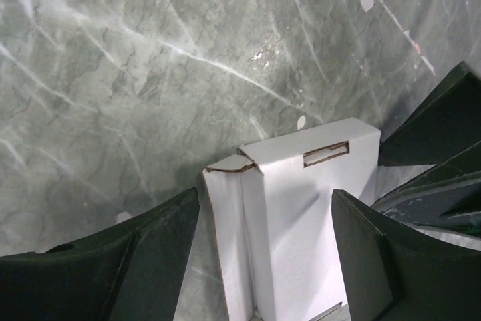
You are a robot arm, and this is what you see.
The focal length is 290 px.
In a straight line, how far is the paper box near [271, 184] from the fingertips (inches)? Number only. 0.4
